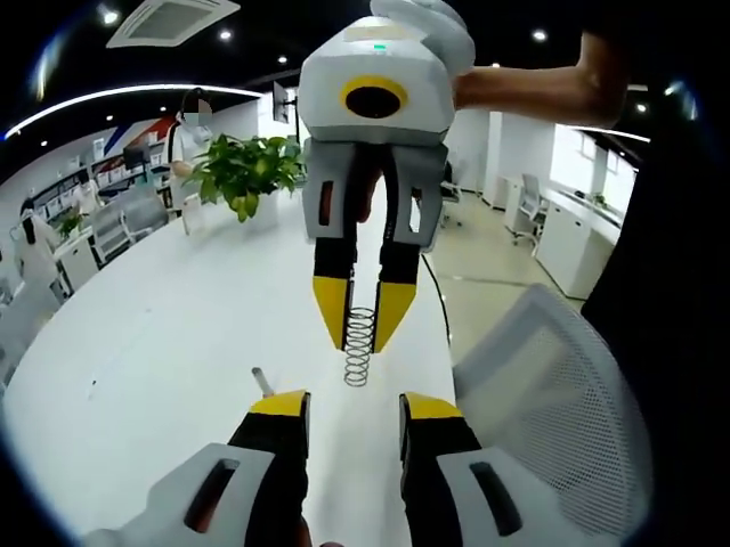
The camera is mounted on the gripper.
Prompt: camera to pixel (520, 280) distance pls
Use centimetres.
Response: 196.0 centimetres

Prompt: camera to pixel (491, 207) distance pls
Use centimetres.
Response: 403.9 centimetres

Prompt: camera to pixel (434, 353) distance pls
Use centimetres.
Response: 32.8 centimetres

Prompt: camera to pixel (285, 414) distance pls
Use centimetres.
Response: 8.0 centimetres

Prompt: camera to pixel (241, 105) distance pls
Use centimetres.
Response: 437.7 centimetres

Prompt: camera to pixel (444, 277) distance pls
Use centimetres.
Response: 198.6 centimetres

